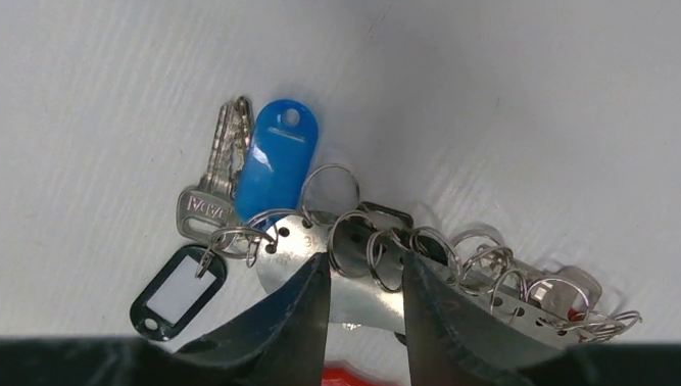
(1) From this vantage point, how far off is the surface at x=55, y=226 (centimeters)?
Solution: approx. 17.9 cm
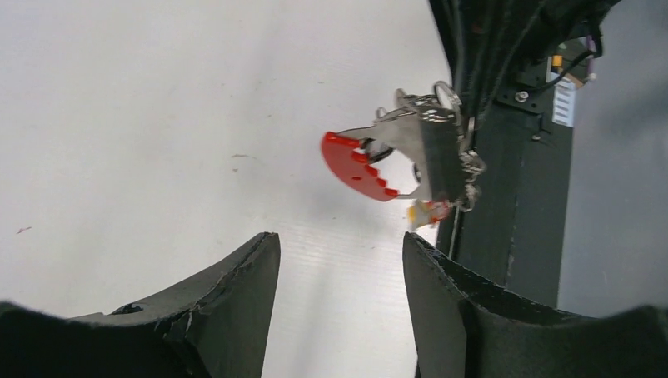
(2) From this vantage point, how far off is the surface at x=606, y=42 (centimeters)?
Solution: approx. 50.0 cm
